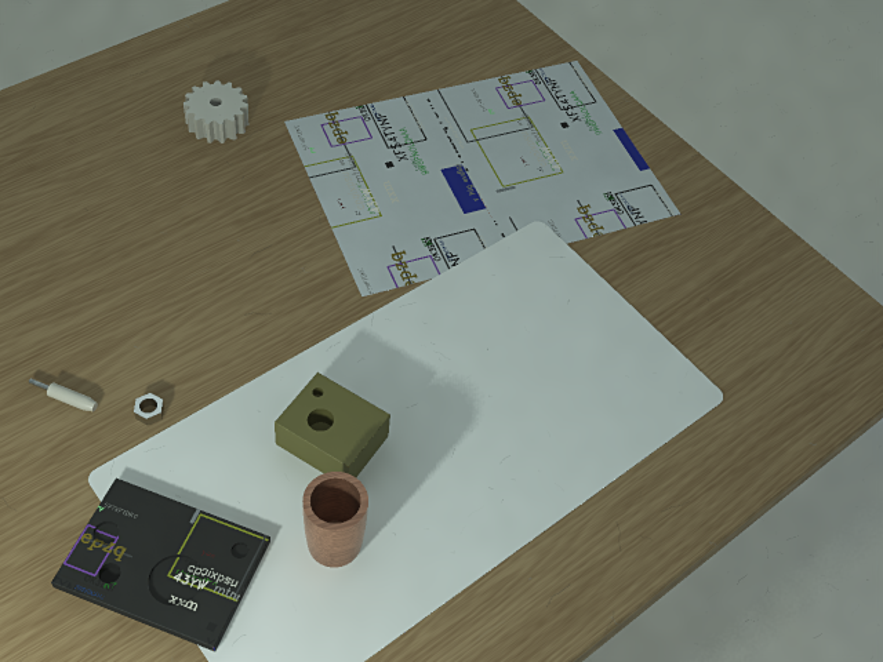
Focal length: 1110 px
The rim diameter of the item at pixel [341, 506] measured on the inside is 33mm.
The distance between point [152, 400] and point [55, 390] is 69mm.
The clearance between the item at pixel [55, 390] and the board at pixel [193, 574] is 62mm.
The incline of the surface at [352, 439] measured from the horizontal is 0°.
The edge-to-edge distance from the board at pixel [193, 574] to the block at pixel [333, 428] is 64mm.
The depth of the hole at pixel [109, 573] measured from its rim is 8mm.
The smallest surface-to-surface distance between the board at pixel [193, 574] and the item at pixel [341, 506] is 24mm.
